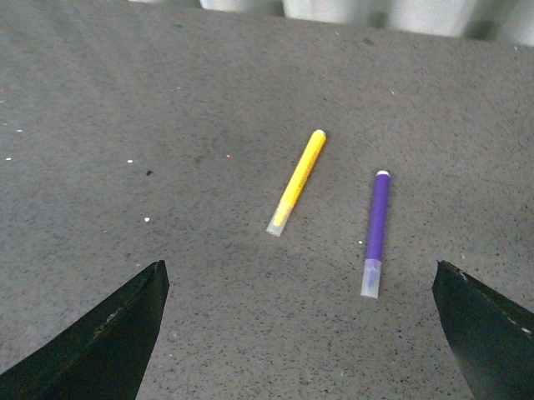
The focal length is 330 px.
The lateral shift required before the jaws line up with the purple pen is 10.6 cm right.
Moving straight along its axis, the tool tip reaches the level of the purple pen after 21.4 cm.
